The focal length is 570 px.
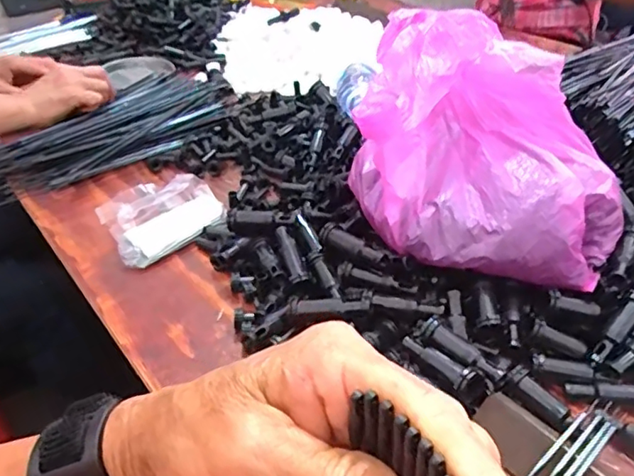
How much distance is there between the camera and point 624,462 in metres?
0.38

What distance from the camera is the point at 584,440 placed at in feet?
1.17

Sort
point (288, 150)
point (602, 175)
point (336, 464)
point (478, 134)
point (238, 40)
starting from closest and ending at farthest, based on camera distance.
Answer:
point (336, 464), point (602, 175), point (478, 134), point (288, 150), point (238, 40)

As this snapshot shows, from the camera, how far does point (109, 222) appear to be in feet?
1.95

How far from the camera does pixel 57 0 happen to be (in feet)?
4.48

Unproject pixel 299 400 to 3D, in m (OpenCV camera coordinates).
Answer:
(-0.005, 0.051, 0.178)

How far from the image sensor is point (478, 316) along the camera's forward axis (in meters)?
0.44

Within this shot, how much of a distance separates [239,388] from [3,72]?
883 millimetres

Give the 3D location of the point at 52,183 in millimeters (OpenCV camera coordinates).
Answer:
(-321, -66, 689)

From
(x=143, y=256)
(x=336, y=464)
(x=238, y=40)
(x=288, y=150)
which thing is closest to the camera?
(x=336, y=464)

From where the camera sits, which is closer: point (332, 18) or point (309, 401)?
point (309, 401)

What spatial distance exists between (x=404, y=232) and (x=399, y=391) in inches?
11.78

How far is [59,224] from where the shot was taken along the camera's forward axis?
634 millimetres

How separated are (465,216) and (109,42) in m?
0.88

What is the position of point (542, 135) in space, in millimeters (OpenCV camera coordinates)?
(199, -90, 501)

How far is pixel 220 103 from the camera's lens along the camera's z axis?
2.681 feet

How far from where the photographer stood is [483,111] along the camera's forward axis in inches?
19.71

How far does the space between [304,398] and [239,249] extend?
37.1 cm

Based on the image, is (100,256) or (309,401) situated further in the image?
(100,256)

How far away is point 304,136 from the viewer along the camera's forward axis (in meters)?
0.70

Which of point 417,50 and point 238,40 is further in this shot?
point 238,40

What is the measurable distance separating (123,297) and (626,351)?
435mm

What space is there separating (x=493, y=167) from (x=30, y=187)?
0.54 m
